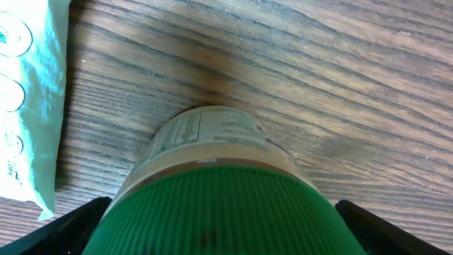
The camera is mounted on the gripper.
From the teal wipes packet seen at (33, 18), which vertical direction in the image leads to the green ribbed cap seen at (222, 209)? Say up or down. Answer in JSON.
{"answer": "down"}
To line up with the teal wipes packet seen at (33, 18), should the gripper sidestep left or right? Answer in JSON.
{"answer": "left"}
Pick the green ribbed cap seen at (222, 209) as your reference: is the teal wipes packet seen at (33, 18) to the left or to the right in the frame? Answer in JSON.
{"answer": "left"}
